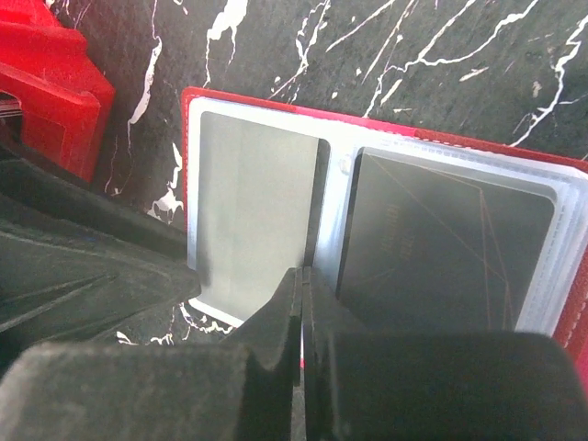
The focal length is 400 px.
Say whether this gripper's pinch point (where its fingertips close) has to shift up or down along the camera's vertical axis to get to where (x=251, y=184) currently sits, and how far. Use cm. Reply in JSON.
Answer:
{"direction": "up", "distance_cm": 3.4}

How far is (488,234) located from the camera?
97 millimetres

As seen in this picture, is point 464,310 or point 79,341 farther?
point 79,341

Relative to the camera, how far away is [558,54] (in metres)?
0.09

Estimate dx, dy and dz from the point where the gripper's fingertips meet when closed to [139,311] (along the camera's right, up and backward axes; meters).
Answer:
(-0.066, -0.016, -0.011)

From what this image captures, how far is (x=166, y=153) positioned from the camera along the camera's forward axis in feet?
0.64

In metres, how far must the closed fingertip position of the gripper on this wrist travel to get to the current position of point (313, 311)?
0.05

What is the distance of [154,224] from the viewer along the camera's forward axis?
0.18 metres

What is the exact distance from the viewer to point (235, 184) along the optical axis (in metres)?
0.15

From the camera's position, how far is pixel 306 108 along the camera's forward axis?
14.1 centimetres

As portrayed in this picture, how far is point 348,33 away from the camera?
0.413ft

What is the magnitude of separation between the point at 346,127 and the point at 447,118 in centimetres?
3.1

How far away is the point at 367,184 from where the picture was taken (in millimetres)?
114

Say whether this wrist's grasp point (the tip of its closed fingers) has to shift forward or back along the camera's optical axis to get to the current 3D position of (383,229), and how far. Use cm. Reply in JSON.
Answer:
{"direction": "back", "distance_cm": 3.5}

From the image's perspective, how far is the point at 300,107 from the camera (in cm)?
14.2

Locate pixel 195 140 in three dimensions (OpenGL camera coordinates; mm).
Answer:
(-39, 32, -160)

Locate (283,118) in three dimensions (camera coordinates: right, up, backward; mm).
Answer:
(-3, 35, -137)

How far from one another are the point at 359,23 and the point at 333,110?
0.091ft

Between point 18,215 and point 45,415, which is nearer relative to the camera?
point 45,415

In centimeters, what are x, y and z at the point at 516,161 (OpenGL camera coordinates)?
(5.5, 1.5, -9.6)

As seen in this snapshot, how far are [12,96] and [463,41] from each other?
0.612 ft

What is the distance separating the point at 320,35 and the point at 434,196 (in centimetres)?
6.9

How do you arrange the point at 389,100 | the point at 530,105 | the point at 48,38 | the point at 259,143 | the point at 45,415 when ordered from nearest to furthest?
the point at 45,415 < the point at 530,105 < the point at 389,100 < the point at 259,143 < the point at 48,38

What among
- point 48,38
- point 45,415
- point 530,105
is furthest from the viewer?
point 48,38

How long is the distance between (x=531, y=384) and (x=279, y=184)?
0.386ft

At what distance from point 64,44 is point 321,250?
0.565ft

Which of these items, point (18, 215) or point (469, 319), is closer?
point (469, 319)
